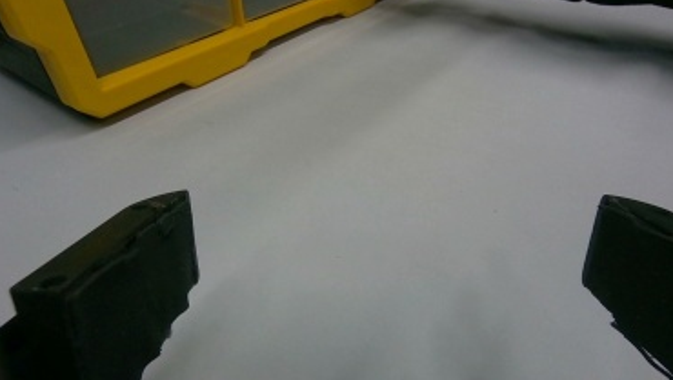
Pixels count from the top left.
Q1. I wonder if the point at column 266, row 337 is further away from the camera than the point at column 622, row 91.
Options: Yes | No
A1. No

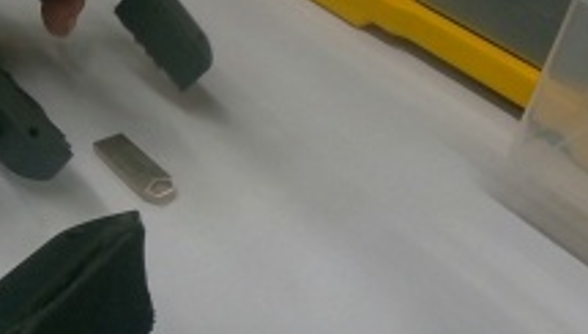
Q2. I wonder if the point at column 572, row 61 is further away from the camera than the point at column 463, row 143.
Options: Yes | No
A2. No

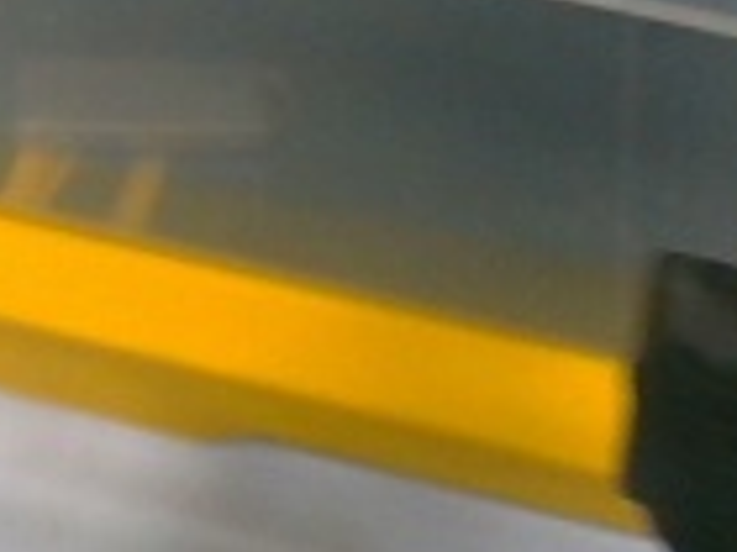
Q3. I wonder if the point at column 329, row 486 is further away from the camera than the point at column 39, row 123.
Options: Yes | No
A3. Yes

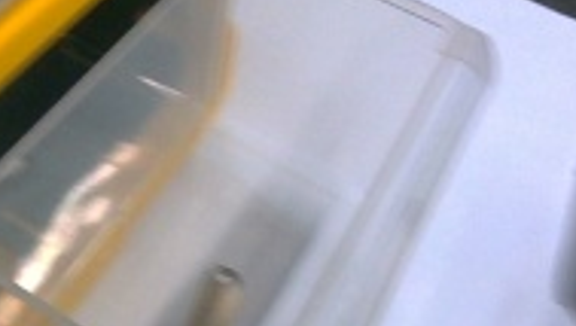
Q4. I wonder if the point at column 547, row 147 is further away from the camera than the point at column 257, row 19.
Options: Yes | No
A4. Yes

